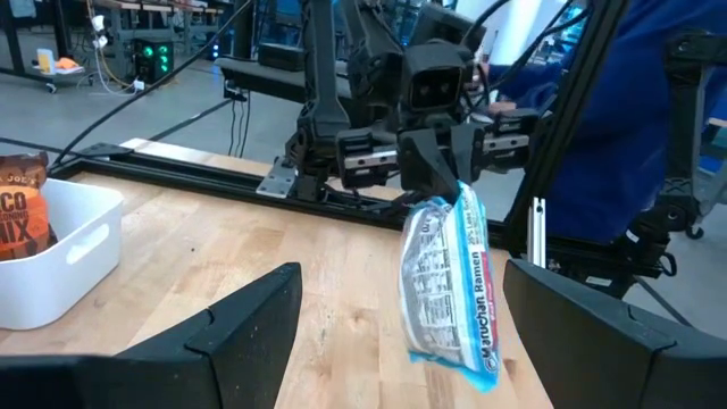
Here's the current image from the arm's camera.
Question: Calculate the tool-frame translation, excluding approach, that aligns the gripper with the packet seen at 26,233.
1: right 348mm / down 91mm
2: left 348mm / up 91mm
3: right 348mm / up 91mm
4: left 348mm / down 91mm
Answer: 4: left 348mm / down 91mm

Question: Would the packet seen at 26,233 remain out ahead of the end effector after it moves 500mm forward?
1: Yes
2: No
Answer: 2: No

